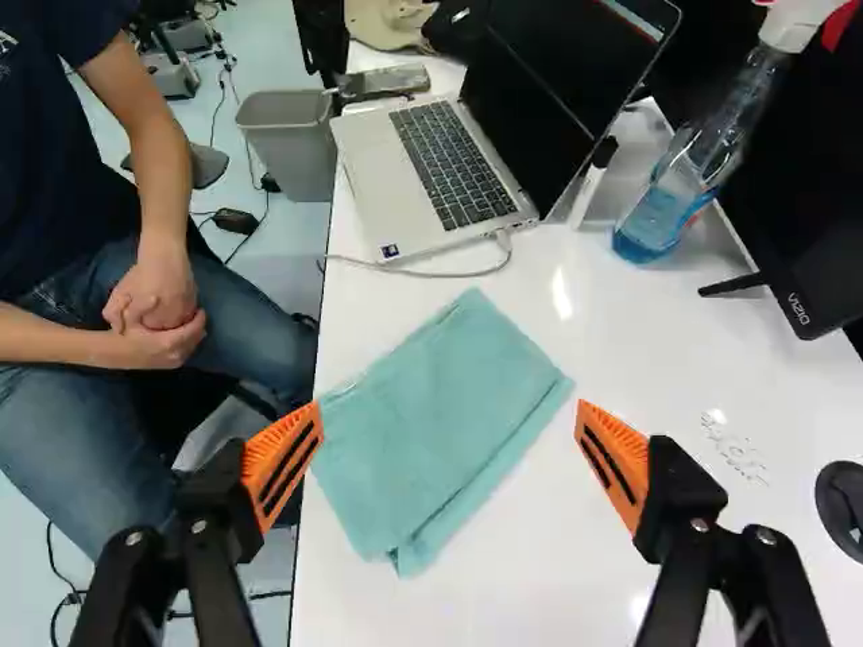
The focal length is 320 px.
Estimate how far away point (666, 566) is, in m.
0.092
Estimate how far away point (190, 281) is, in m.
0.512
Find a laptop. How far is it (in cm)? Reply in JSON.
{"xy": [445, 171], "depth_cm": 46.0}
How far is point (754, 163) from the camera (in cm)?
34.0
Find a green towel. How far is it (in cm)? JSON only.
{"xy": [426, 432], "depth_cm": 29.0}
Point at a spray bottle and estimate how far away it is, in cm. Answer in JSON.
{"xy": [705, 148], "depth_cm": 29.0}
